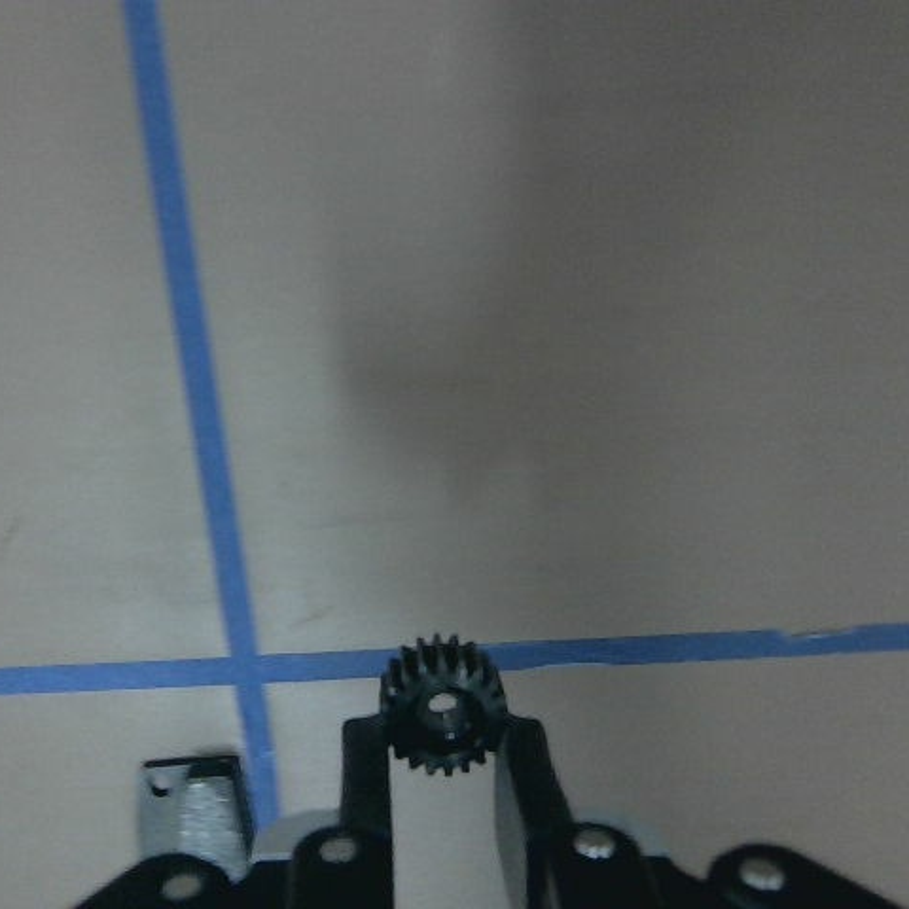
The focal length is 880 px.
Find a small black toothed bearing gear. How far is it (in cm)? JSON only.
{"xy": [440, 690], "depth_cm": 15.8}
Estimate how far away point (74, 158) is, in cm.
24.6
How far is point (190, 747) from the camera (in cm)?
28.8
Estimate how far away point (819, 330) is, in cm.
25.6
